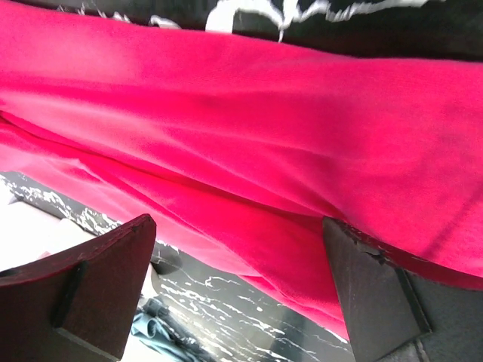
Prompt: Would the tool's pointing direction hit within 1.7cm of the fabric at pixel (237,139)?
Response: No

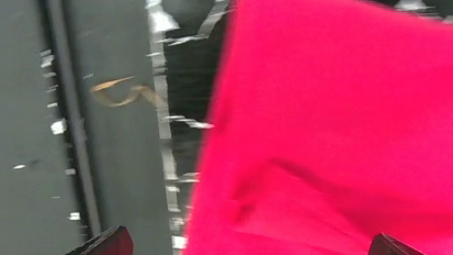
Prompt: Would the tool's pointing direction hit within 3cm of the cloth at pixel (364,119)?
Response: No

